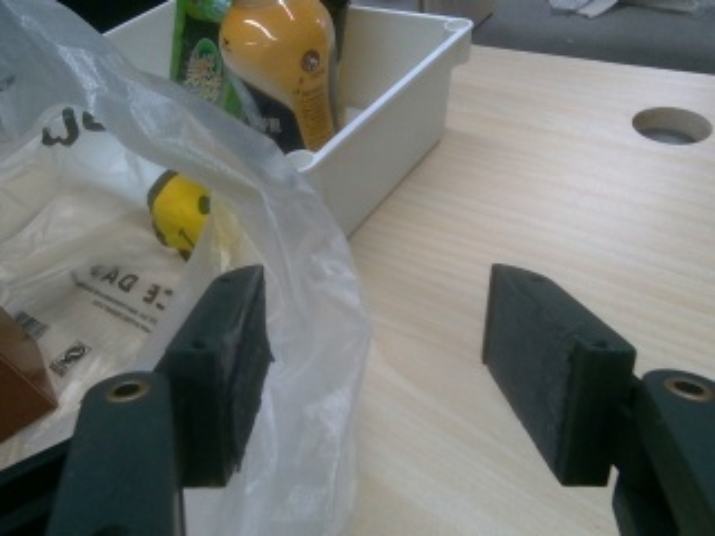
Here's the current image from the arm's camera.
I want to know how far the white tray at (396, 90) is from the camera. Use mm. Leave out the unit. 279
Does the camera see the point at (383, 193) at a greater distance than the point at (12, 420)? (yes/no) yes
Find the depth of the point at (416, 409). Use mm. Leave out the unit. 236
